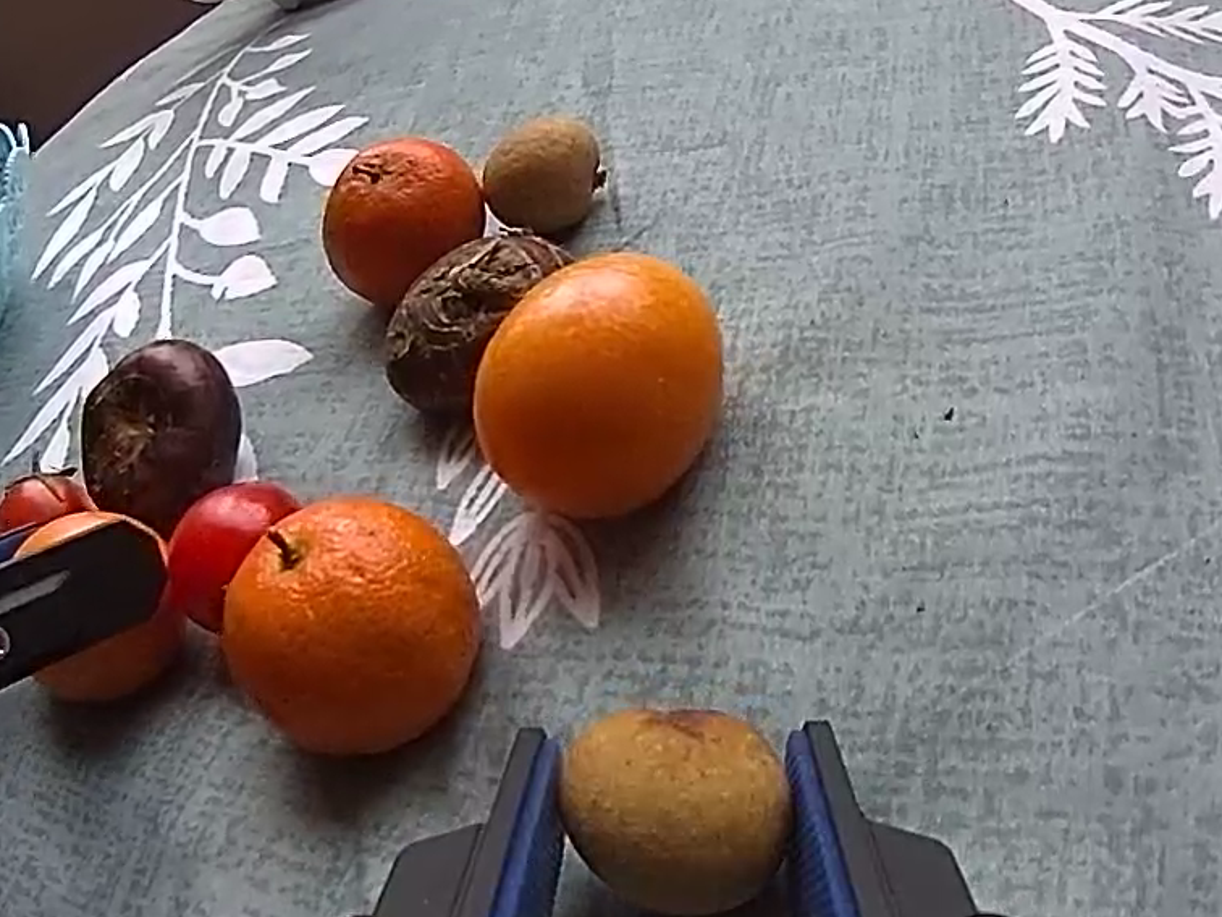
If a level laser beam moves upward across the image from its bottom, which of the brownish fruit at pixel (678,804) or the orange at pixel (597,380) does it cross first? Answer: the brownish fruit
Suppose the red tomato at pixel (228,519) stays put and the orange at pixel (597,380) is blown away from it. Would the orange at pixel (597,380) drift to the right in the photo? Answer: yes
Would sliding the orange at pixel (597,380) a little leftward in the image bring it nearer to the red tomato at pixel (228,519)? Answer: yes
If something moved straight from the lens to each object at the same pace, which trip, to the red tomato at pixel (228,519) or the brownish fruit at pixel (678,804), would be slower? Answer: the red tomato
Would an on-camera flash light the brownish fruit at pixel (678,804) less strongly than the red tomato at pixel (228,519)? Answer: no
